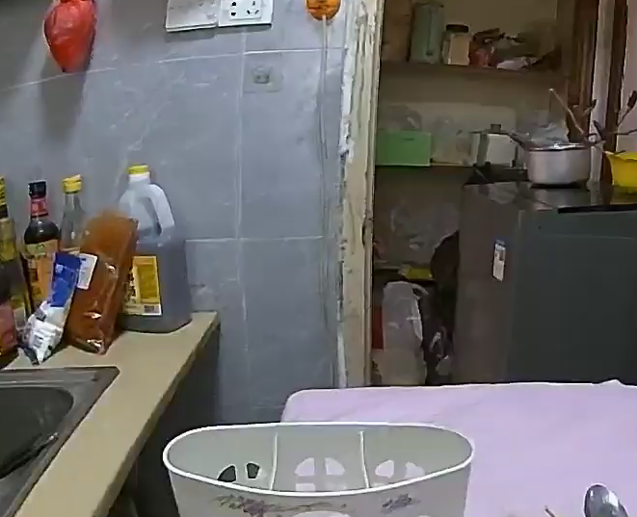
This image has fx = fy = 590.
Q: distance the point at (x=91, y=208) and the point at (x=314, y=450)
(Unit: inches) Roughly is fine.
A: 29 inches
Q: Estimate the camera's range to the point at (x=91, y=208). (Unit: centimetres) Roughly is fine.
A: 97 centimetres
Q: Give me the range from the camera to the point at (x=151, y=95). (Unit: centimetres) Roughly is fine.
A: 92 centimetres
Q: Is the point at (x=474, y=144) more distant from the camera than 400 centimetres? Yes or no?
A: No
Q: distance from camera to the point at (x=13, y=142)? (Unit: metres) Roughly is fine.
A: 0.95 metres
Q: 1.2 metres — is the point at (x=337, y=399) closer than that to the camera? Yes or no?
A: Yes
